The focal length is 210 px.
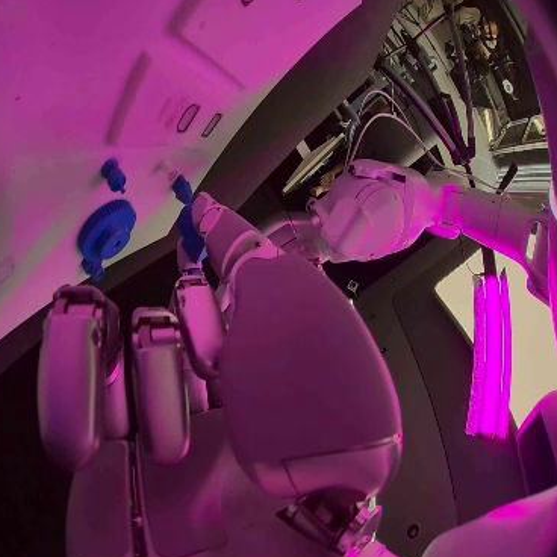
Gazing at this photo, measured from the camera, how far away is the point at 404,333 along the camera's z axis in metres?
1.950

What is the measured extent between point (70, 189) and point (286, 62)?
22.0 centimetres

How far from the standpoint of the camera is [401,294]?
2.408 m

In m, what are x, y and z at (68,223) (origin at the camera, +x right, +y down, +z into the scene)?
(-0.155, -0.036, 0.098)

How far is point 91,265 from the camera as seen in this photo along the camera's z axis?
14.7cm

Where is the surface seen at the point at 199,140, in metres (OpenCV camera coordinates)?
(-0.072, -0.109, 0.170)

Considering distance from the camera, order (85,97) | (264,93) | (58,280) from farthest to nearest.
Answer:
(264,93) > (58,280) > (85,97)

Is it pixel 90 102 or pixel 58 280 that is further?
pixel 58 280

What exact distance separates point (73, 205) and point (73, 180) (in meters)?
0.020

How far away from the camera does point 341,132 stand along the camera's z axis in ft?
4.635

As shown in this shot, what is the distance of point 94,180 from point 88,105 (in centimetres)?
5.5

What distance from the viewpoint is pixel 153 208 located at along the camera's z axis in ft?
0.684

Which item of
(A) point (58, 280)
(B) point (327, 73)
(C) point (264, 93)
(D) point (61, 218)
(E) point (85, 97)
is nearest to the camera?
(E) point (85, 97)

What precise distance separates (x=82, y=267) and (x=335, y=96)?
540 mm

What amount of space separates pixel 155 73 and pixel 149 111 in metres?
0.023

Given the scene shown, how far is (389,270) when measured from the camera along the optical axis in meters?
2.905

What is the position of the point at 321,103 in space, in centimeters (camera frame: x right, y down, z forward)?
(10.6, -30.4, 38.9)

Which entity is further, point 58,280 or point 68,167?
point 58,280

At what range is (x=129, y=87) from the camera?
7.4 centimetres

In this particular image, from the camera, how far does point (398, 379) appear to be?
161.3 centimetres

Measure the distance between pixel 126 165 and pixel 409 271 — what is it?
3185 mm

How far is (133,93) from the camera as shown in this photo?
7.7 cm

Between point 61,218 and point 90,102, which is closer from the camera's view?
point 90,102
